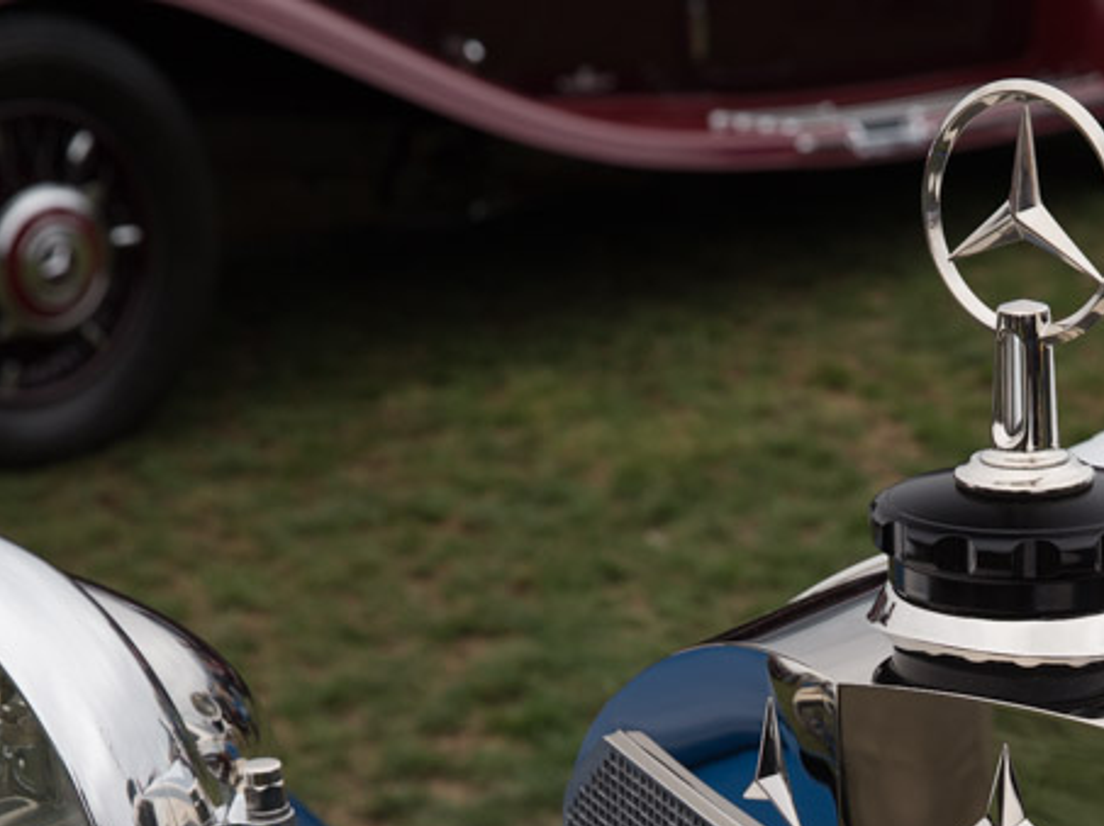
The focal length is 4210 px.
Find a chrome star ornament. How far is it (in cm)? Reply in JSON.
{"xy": [1024, 320], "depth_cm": 138.3}
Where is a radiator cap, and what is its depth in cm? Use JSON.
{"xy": [1024, 490], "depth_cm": 138.5}
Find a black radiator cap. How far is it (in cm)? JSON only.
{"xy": [1024, 544], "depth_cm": 136.4}
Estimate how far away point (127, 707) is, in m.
1.453
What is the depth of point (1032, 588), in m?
1.370
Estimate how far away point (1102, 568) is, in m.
1.370
